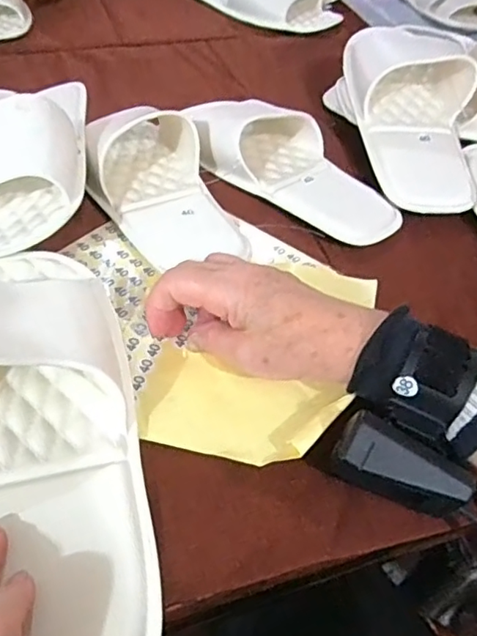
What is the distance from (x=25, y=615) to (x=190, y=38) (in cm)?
66.8

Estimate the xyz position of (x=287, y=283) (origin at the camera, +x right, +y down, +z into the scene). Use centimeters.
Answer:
(2.8, -1.9, 32.5)

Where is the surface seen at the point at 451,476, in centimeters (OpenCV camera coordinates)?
(10.8, 8.1, 28.8)

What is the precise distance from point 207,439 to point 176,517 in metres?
0.048

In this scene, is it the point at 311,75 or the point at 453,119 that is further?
the point at 311,75

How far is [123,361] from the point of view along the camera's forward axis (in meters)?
0.336

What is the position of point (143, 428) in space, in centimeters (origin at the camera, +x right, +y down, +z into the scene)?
(-5.4, 6.3, 31.9)

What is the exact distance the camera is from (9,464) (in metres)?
0.288

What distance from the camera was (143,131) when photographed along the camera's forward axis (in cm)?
53.2

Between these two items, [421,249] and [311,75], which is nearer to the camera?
[421,249]

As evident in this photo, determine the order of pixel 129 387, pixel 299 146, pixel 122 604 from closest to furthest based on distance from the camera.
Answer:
pixel 122 604, pixel 129 387, pixel 299 146

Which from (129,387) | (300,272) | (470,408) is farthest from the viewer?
(300,272)

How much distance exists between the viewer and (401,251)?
0.452 m

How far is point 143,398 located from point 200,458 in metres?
0.053

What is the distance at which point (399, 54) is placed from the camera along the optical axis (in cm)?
57.2

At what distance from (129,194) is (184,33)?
363 mm

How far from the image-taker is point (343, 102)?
56.5 centimetres

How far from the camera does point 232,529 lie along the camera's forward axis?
28.7 centimetres

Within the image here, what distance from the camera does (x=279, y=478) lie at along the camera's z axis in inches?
11.92

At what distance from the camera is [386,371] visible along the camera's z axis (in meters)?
0.303

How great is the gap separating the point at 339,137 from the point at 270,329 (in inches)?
13.16

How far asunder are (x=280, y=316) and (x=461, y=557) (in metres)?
0.524

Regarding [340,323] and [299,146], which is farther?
[299,146]
